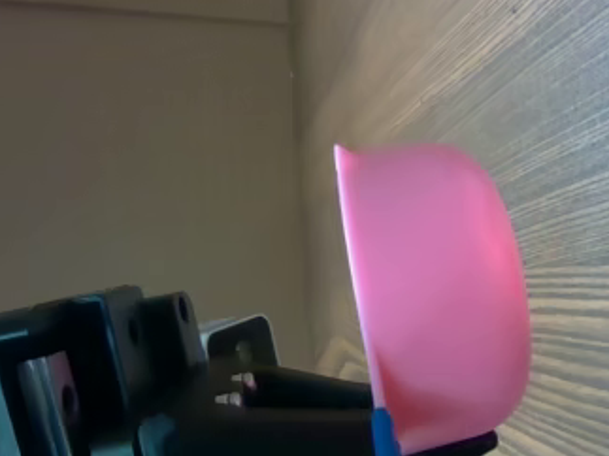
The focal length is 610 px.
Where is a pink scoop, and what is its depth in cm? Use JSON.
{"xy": [434, 253], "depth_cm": 12.5}
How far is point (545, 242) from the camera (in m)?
0.303
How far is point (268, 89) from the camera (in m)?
0.821
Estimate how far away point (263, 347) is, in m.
0.239
